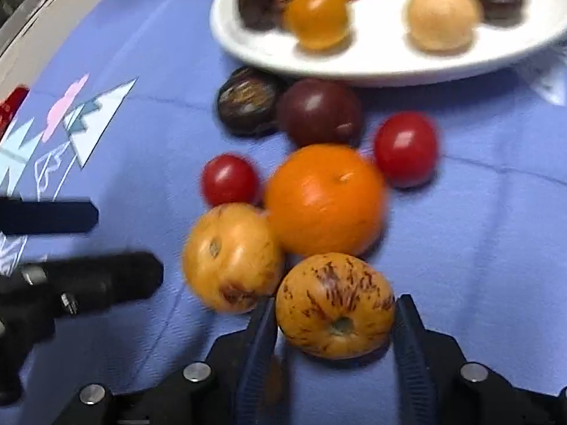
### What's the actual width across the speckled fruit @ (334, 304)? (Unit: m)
0.039 m

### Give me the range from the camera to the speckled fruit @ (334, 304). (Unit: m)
0.106 m

